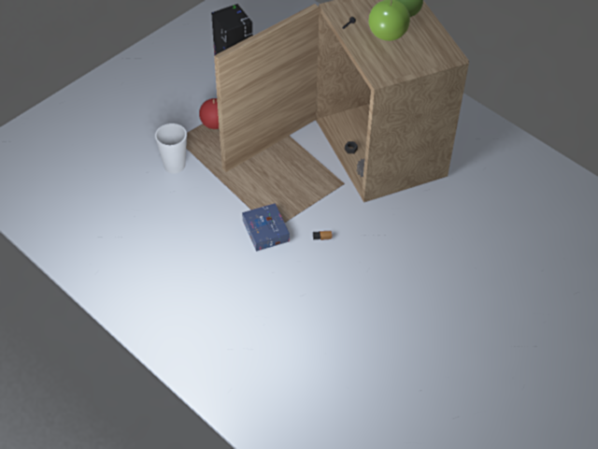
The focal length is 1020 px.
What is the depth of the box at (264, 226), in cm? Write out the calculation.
Real size: about 7.8 cm
Edge pixels: (248, 232), (283, 221)
Size in the image = sqrt((283 - 248)^2 + (232 - 221)^2) = 37 px
Distance from the camera = focal length * real size / size in the image = 1020 * 7.8 / 37 = 215.0 cm
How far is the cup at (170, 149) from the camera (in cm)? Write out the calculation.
Real size: about 10.6 cm
Edge pixels: (170, 123), (170, 172)
Size in the image = 172 - 123 = 49 px
Distance from the camera = focal length * real size / size in the image = 1020 * 10.6 / 49 = 220.7 cm
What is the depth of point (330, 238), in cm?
211.3
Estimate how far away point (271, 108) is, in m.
2.187
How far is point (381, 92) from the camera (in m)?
1.936
